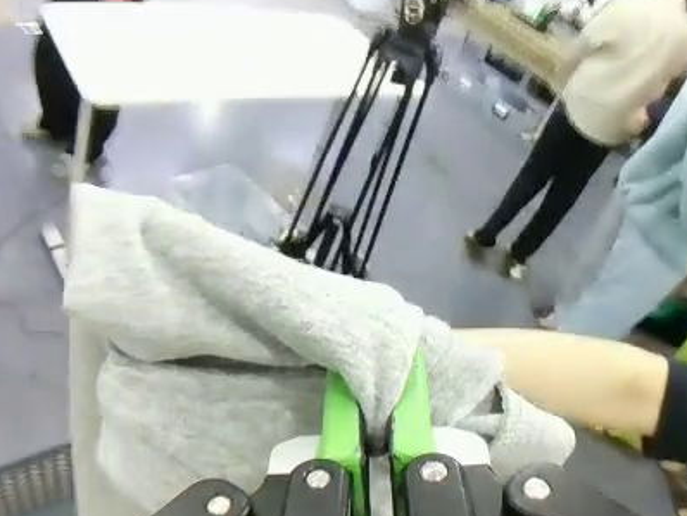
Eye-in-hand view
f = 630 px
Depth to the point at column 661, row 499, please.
212.8 centimetres
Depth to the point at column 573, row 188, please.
267.3 centimetres
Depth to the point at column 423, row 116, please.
403.8 centimetres
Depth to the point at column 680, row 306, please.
288.2 centimetres
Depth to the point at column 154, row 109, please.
306.1 centimetres
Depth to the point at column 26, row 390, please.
170.9 centimetres
